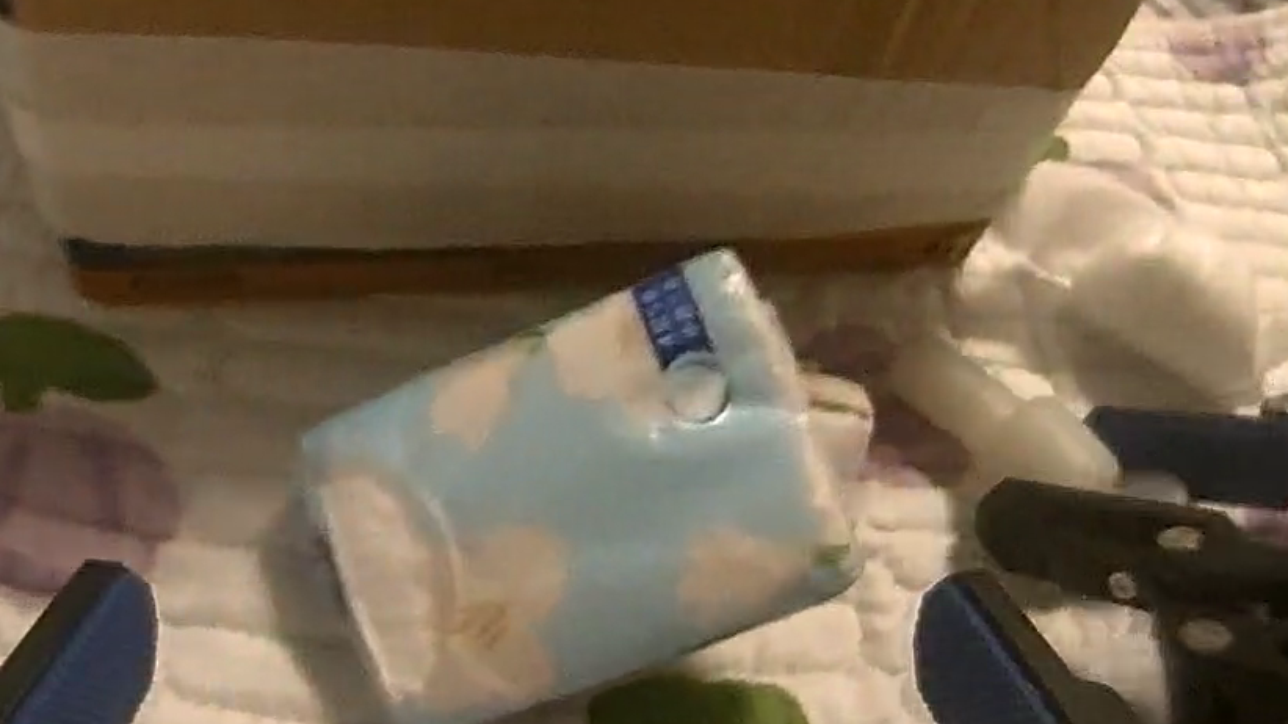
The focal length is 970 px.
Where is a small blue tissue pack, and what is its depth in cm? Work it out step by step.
Position in the image: (627, 486)
Opposite edges: (538, 329), (668, 660)
Span in pixels = √((668 - 538)² + (660 - 329)²) = 356 px
Real span ≈ 5.0 cm
Depth = focal length × real span / span in pixels = 970 × 5.0 / 356 = 13.6 cm
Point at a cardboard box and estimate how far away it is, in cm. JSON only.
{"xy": [340, 19], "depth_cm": 13.1}
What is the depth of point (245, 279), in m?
0.178
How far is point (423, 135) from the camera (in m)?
0.151
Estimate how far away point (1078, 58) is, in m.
0.166
